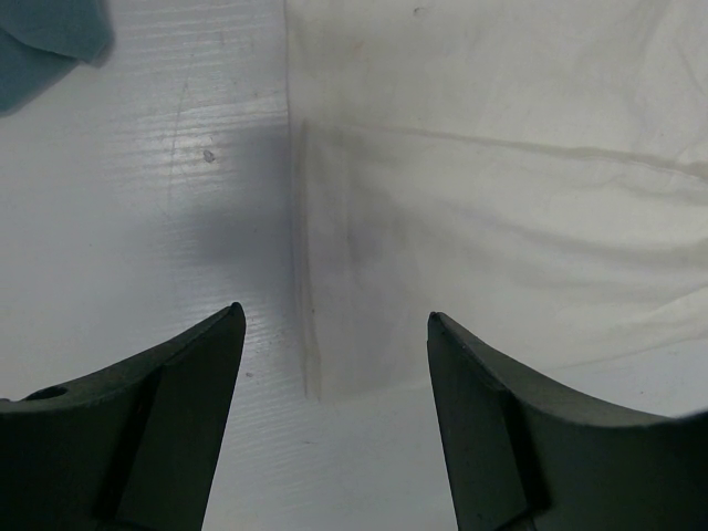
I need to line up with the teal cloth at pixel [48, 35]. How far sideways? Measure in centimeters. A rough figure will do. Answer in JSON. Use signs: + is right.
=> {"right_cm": -11}
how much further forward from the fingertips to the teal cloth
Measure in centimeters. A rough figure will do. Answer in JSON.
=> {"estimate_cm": 9}
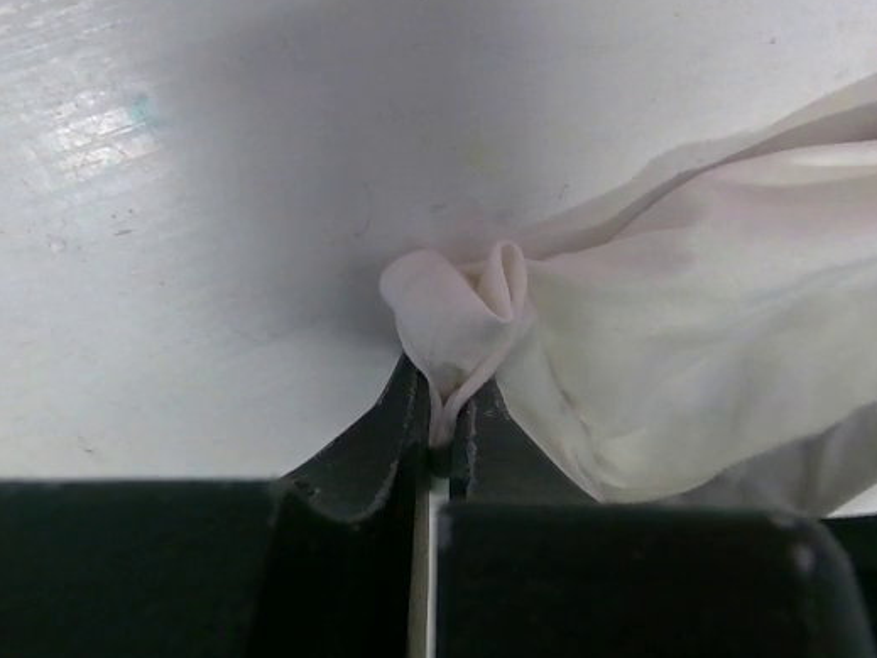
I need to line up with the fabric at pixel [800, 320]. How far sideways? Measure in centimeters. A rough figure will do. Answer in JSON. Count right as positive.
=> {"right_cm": 9}
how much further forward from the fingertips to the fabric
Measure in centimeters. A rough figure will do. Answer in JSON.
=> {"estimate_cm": 2}
